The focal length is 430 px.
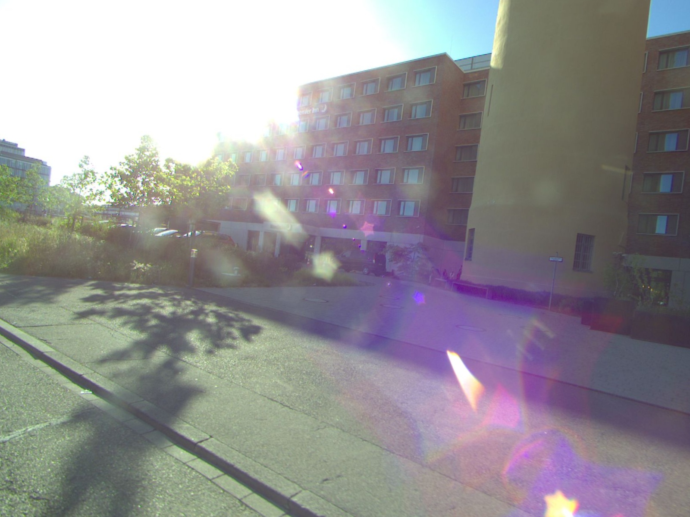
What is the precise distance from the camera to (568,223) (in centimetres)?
2109

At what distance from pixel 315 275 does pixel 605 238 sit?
50.0ft

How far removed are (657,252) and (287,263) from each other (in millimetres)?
28756

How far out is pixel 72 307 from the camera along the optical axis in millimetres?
7891

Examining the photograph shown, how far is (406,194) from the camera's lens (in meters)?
40.3

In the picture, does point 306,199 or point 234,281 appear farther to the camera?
point 306,199

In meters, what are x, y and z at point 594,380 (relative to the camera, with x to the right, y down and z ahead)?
(4.15, 1.95, 6.77)

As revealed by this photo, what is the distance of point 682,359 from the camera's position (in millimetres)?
8940

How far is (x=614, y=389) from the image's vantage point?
6306 millimetres

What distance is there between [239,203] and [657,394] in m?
55.8

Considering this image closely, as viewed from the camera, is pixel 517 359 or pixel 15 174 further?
pixel 15 174

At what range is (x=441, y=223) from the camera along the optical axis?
40826mm

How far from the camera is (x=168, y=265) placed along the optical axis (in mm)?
14928

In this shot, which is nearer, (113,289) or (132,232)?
(113,289)

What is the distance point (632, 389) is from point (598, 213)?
17483 millimetres

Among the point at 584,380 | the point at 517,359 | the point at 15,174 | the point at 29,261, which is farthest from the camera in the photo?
the point at 15,174

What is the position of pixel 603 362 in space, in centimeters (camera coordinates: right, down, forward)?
(507, 197, 797)

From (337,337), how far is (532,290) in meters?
16.7

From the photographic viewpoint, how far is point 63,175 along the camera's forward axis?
30.2 meters

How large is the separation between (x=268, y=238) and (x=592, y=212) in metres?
44.8

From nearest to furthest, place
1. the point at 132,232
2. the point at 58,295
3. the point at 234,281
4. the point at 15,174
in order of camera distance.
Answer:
1. the point at 58,295
2. the point at 234,281
3. the point at 132,232
4. the point at 15,174

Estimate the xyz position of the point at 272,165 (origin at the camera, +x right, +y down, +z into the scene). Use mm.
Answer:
(-8858, -11059, 53558)

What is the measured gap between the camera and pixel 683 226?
29153 millimetres
